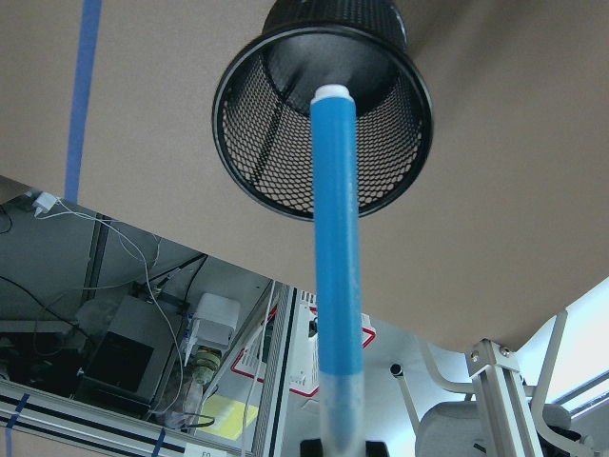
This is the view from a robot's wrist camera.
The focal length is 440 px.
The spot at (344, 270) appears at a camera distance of 5.1 inches.
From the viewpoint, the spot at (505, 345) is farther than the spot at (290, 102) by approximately 5.6 inches.
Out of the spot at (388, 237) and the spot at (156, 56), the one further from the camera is the spot at (388, 237).
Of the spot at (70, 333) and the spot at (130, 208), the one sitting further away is the spot at (70, 333).
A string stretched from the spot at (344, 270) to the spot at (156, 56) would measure 8.1 inches.
